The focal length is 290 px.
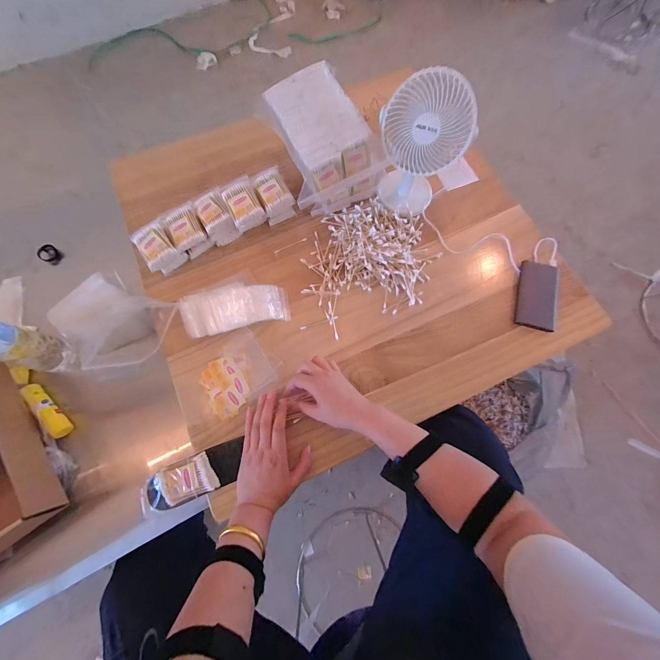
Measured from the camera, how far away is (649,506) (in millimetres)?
852

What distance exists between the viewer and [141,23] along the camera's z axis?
4.953 ft

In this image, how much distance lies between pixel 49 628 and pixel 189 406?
0.974 meters

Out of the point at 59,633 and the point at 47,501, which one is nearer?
the point at 47,501

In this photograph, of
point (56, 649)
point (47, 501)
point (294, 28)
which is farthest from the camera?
point (294, 28)

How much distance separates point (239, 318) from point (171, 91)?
5.257 feet

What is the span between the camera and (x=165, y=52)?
4.791 feet

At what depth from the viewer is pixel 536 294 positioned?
21.29 inches

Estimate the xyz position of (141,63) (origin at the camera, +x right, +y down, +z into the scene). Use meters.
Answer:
(-0.958, -1.357, 1.455)

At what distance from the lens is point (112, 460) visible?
52.2 cm

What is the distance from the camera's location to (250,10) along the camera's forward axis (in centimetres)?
160.4

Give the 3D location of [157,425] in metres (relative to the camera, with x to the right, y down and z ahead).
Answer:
(-0.325, 0.180, 0.537)

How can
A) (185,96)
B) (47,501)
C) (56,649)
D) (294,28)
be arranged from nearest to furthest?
1. (47,501)
2. (56,649)
3. (185,96)
4. (294,28)

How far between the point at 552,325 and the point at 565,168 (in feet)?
3.828

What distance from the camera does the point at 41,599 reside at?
0.453 metres

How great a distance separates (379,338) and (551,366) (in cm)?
62.4

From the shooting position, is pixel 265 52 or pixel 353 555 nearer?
pixel 353 555

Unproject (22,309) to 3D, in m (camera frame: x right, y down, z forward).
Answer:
(-0.638, -0.043, 0.592)

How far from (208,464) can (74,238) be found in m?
0.594

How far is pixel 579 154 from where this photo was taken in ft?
4.292

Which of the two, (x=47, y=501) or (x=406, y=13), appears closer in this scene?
(x=47, y=501)

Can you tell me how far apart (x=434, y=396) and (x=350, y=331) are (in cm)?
18.5

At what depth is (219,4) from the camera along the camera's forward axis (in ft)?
5.106
